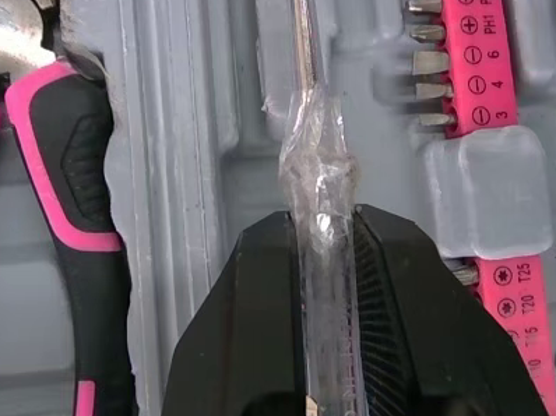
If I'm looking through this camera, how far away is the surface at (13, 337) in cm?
I'd say 12.6 cm.
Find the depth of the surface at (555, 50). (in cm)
Around 13.2 cm.
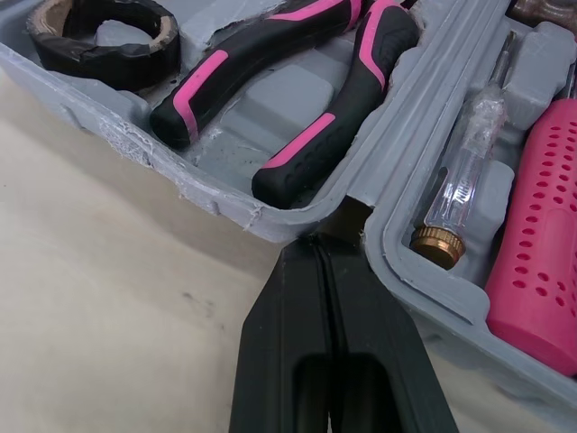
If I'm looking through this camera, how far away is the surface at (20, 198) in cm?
I'd say 9.8 cm.
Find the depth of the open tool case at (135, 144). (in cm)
Around 8.5 cm.
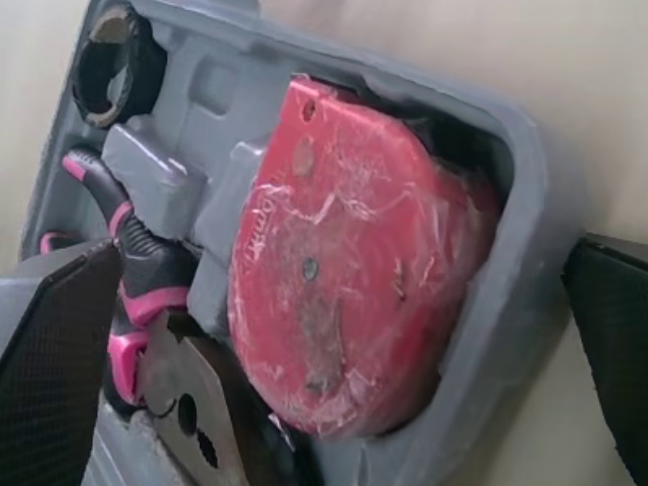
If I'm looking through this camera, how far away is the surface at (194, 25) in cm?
I'd say 16.8 cm.
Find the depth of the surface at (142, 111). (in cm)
Around 19.9 cm.
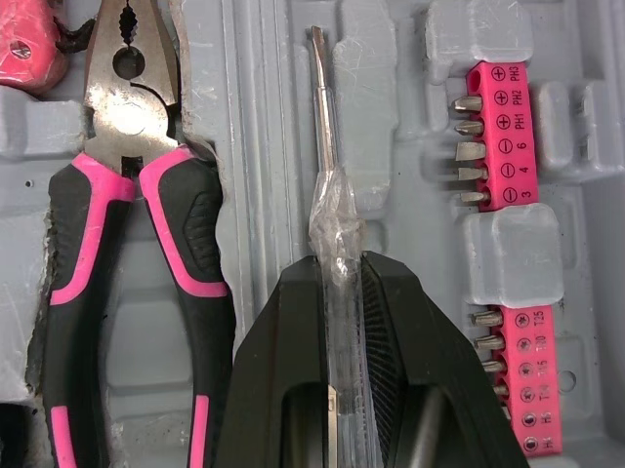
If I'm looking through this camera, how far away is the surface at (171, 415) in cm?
I'd say 11.3 cm.
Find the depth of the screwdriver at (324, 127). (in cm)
Around 11.3 cm.
